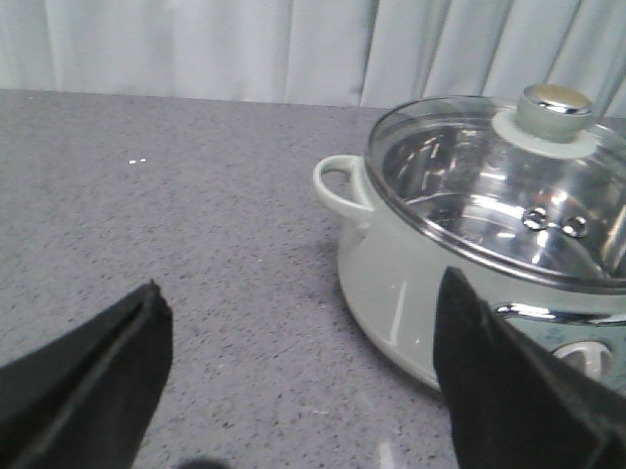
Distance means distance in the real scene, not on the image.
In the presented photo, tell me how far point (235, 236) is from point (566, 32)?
1.884 feet

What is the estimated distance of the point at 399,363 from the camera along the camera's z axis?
35.1 centimetres

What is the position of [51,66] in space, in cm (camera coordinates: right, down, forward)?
(-34.7, -22.4, 65.7)

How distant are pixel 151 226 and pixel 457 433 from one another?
1.391 feet

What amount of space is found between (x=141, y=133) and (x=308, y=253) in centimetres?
29.4

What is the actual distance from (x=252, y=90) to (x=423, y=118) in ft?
1.201

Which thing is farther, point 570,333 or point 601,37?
point 601,37

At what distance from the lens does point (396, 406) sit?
35.2 cm

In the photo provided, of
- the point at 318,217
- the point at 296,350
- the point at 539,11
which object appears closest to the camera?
the point at 296,350

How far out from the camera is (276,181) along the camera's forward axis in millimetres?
562

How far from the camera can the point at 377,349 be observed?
0.389 metres

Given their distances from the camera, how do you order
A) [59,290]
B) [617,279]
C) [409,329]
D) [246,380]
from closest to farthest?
1. [617,279]
2. [409,329]
3. [246,380]
4. [59,290]

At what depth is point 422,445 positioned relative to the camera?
13.05 inches

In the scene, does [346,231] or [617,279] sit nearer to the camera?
[617,279]

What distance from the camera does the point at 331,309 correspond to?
41.7 cm

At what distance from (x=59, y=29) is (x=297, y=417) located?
57.1 centimetres

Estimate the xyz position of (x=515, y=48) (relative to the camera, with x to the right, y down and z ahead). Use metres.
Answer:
(0.294, -0.270, 0.711)

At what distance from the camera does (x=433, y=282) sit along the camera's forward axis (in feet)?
0.979

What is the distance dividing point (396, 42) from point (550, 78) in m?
0.258

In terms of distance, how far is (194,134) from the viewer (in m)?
0.630

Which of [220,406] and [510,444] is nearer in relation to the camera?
[510,444]

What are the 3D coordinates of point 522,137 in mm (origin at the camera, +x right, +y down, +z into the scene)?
(138, -64, 326)

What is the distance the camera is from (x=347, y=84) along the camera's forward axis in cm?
72.3
